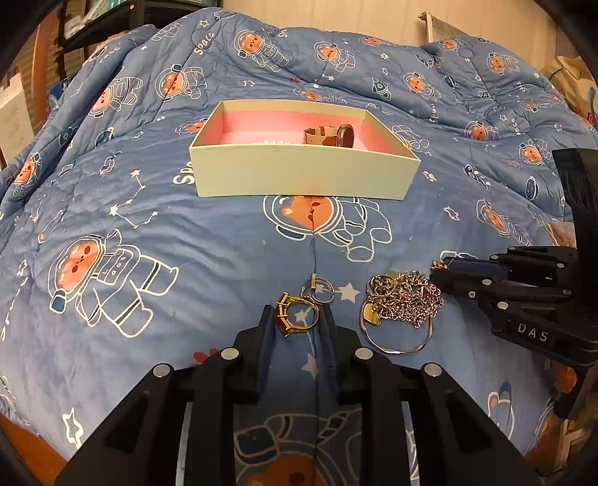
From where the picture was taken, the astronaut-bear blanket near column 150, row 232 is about 0.15 m away.
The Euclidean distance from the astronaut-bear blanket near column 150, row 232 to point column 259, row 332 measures 0.12 m.
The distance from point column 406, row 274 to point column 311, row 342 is 0.08 m.
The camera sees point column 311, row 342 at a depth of 0.11 m.
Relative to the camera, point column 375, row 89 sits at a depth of 0.42 m.
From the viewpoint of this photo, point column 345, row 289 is 0.14 m away.
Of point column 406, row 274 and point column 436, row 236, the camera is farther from point column 436, row 236.
